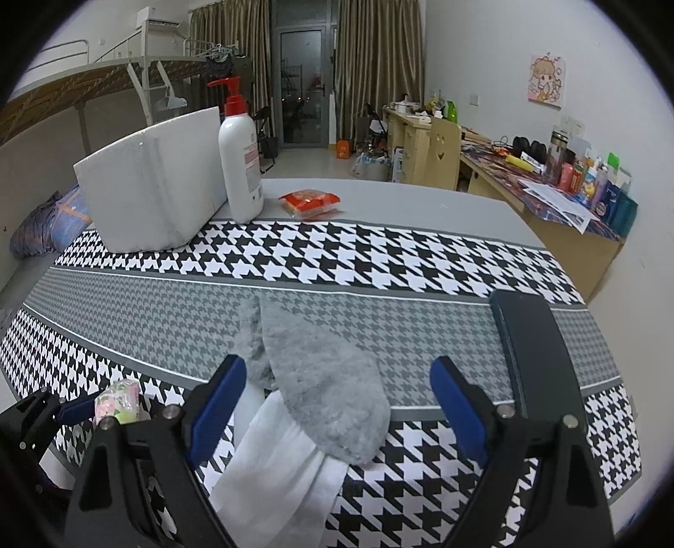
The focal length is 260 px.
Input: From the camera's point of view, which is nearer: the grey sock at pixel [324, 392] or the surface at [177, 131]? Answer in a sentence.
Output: In this photo, of the grey sock at pixel [324, 392] and the surface at [177, 131], the one closer to the camera is the grey sock at pixel [324, 392].
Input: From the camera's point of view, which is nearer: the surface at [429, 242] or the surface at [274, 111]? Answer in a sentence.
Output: In this photo, of the surface at [429, 242] and the surface at [274, 111], the one closer to the camera is the surface at [429, 242].
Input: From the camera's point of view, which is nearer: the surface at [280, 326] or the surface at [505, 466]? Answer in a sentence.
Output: In this photo, of the surface at [280, 326] and the surface at [505, 466], the one closer to the camera is the surface at [505, 466].
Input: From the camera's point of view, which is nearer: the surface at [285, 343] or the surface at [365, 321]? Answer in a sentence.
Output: In this photo, of the surface at [285, 343] and the surface at [365, 321], the one closer to the camera is the surface at [285, 343].
